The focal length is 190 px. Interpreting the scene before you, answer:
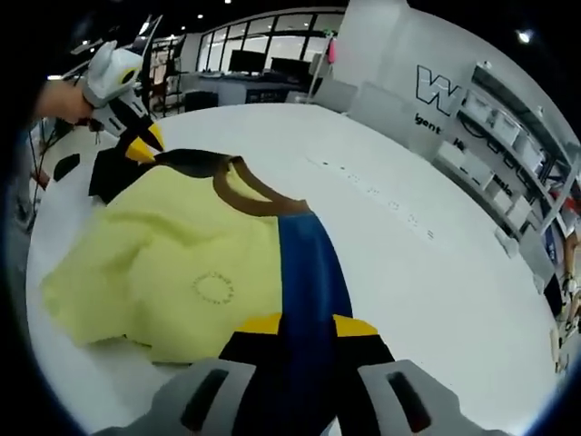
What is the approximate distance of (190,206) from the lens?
0.189 m

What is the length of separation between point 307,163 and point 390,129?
1165mm

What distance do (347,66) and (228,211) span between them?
253.3cm

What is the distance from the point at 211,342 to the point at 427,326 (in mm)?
209

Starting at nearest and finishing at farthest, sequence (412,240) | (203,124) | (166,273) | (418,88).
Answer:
(166,273), (412,240), (203,124), (418,88)

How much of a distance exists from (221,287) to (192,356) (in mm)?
62

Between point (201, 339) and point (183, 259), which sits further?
point (183, 259)

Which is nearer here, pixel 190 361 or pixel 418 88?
pixel 190 361

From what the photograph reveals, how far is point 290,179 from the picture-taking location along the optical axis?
282 mm

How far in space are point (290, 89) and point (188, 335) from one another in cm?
251.0

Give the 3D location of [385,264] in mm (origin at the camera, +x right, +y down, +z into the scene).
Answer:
(99, 44, 208)

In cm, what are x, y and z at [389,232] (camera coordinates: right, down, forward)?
(12.6, 0.7, 25.3)

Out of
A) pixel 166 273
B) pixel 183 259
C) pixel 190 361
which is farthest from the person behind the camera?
pixel 183 259

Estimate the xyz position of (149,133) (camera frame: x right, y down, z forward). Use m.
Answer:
(-0.221, -0.138, 0.189)

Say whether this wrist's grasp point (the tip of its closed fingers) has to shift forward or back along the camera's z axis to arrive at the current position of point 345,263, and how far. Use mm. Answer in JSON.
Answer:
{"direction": "forward", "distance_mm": 68}

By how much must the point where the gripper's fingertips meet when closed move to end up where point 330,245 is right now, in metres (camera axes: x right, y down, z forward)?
(0.019, -0.037, 0.064)

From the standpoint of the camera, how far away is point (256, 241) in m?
0.181

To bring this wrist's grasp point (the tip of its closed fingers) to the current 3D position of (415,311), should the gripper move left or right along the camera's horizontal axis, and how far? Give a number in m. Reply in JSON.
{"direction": "right", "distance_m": 0.114}

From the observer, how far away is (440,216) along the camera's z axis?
34.3cm

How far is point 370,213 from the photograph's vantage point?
0.273 m

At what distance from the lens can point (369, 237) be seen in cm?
23.5

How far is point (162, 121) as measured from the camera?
38.7cm

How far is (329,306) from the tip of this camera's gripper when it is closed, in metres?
0.011

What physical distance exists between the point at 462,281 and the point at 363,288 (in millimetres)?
204

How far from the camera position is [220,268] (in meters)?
0.152

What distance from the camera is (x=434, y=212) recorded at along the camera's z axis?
0.346 meters
